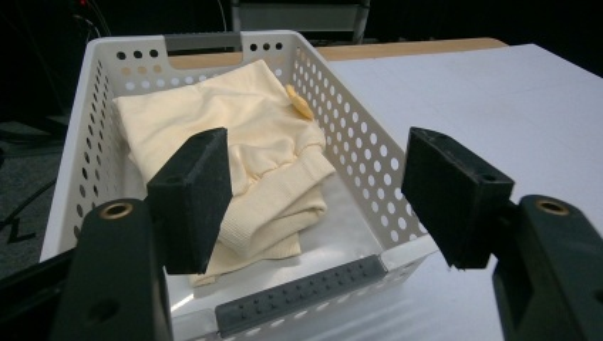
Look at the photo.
Prompt: How far does the camera sit from the white basket at (370, 161)?
Response: 25 cm

Prompt: Can you tell me which is farther away, the point at (53, 159) or the point at (299, 114)?
Response: the point at (53, 159)

Prompt: From the camera, how far is the point at (421, 46)?
Response: 64 cm

Prompt: Report the depth value at the folded cream garment at (235, 149).
Response: 24 cm

Prompt: Which is further into the scene, the point at (448, 245) or the point at (108, 112)?
Response: the point at (108, 112)

Prompt: Depth check: which is nearer the camera, the point at (539, 233) or the point at (425, 44)?
Response: the point at (539, 233)

